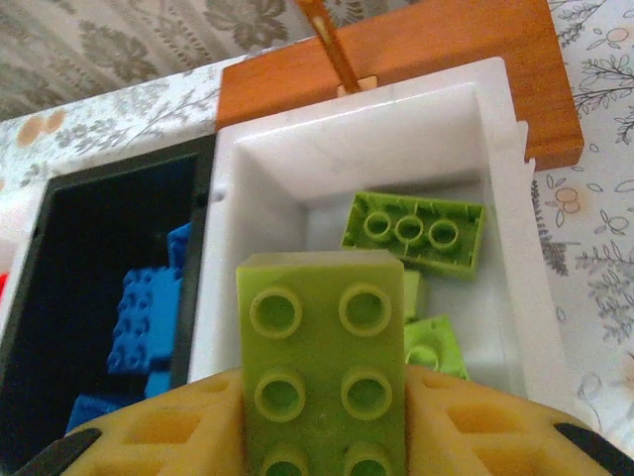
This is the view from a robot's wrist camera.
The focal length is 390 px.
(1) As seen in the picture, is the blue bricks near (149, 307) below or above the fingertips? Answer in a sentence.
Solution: In the picture, the blue bricks near (149, 307) is above the fingertips.
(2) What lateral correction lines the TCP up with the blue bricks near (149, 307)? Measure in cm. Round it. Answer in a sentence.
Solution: Lining my fingers up with the blue bricks near (149, 307) takes a sideways move of 10 cm left.
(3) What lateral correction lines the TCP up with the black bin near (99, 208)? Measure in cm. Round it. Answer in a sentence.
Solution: Lining my fingers up with the black bin near (99, 208) takes a sideways move of 13 cm left.
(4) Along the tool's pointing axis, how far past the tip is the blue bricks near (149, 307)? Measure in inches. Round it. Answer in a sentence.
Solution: The forward offset of the blue bricks near (149, 307) from the gripper's fingertips along the gripper's axis is 5 in.
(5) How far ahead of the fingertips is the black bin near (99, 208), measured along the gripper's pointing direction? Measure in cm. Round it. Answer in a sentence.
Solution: The along-axis distance from the fingertips to the black bin near (99, 208) works out to 14 cm.
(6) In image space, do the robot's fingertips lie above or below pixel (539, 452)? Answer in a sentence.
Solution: The robot's fingertips appear above pixel (539, 452) in the picture.
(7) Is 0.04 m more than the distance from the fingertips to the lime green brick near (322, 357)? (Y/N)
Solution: Y.
